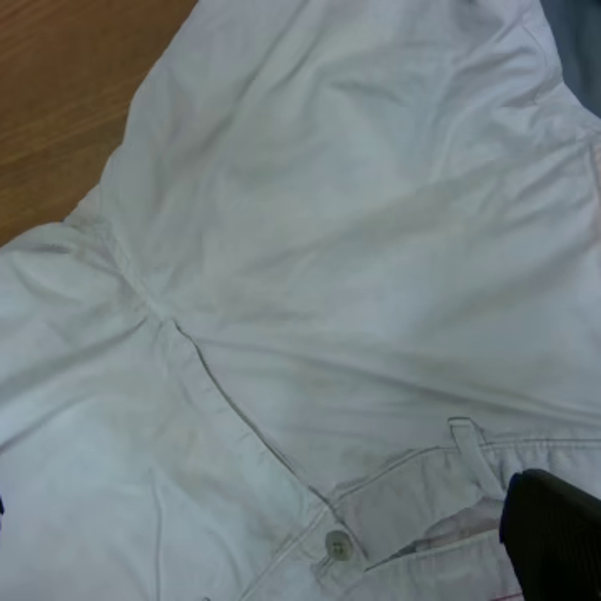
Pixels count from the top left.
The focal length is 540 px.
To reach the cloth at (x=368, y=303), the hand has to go right.
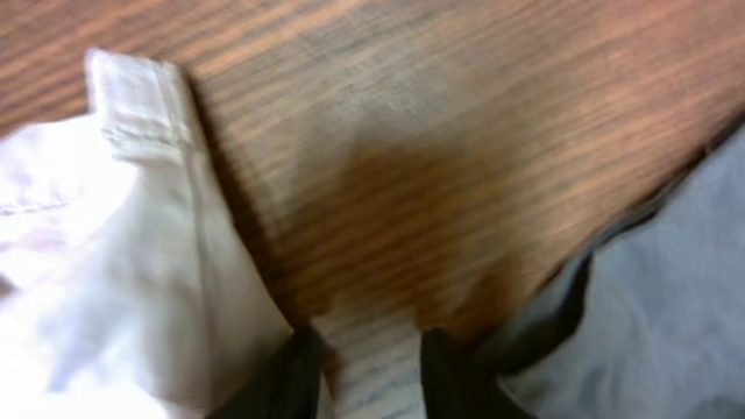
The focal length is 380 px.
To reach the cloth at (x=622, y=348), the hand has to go right.
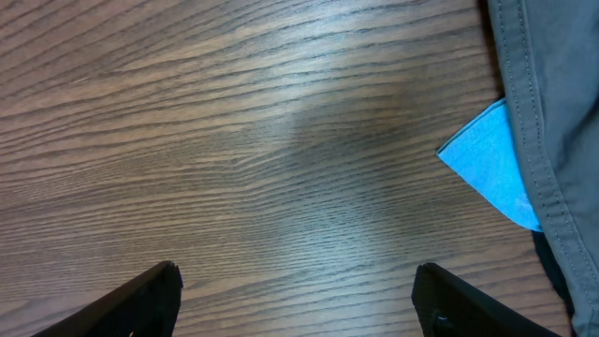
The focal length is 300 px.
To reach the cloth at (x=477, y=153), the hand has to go right.
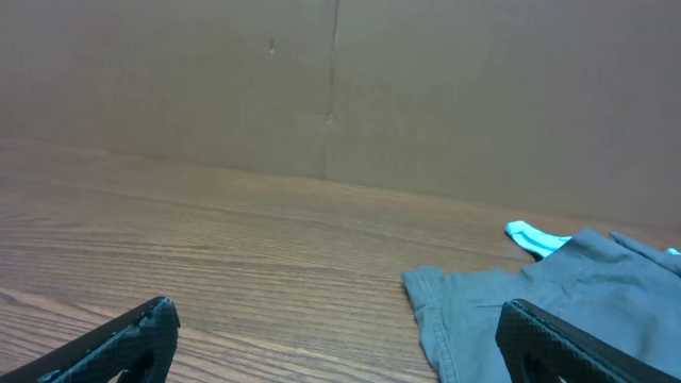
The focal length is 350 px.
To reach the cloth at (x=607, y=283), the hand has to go right.
